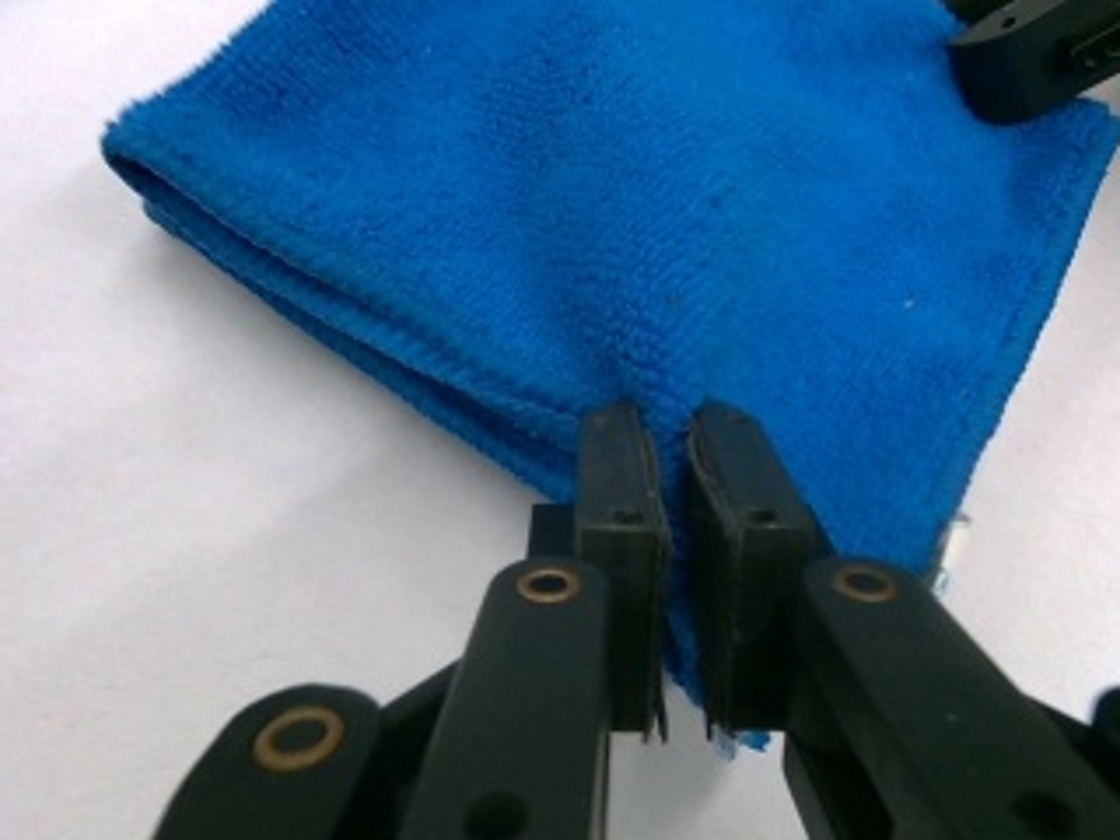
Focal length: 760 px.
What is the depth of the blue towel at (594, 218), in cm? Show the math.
Physical span: about 15.5 cm
Opposite edges: (112, 122), (1049, 310)
Span in pixels = sqrt((1049 - 112)^2 + (310 - 122)^2) = 956 px
Distance from the camera = focal length * physical span / span in pixels = 760 * 15.5 / 956 = 12.3 cm
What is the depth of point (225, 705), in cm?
11.3
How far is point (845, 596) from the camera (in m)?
0.07
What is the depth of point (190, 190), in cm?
10.8
